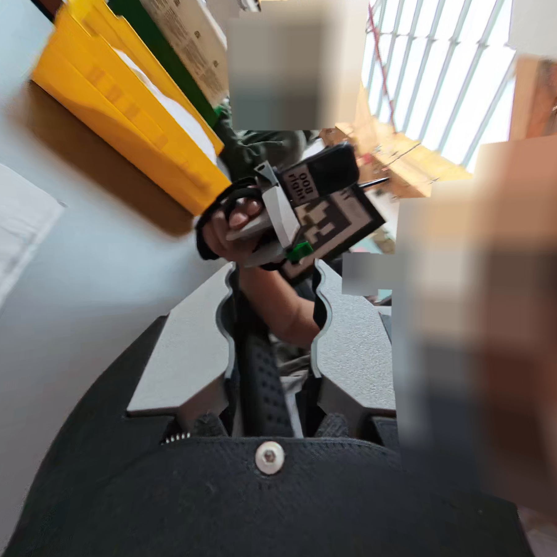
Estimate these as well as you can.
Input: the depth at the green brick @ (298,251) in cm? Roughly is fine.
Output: 16 cm
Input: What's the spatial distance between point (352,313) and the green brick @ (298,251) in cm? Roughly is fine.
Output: 8 cm
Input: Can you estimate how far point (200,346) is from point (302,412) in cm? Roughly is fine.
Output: 40 cm
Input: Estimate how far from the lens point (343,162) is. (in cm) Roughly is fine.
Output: 26 cm
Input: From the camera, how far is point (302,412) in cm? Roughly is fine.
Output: 42 cm
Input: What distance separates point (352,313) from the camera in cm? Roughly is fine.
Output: 9 cm
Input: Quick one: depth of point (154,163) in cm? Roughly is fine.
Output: 40 cm
